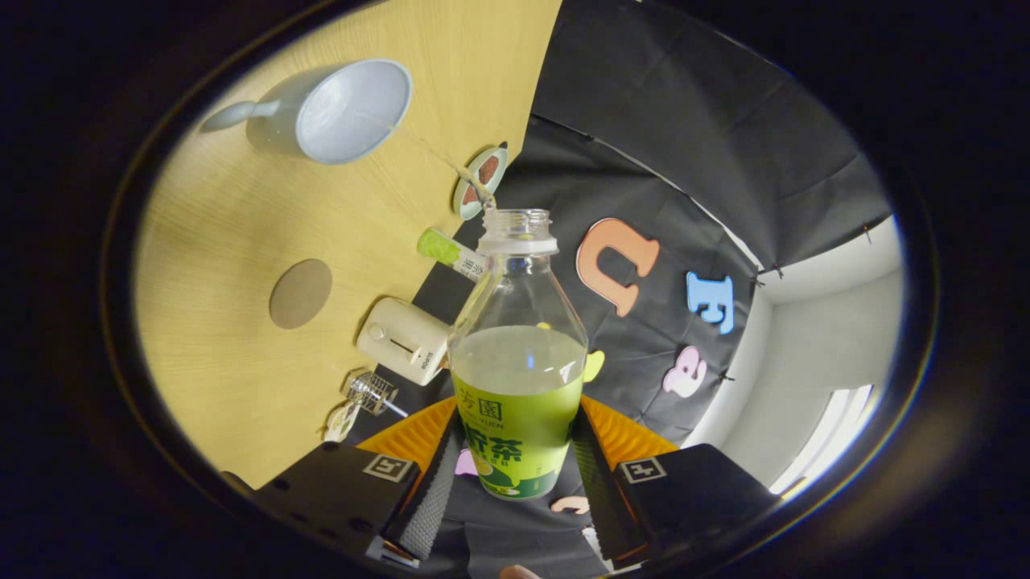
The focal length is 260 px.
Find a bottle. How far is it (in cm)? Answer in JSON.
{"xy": [517, 340], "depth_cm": 9.6}
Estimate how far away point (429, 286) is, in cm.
74.2
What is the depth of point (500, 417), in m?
0.095
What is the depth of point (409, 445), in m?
0.084
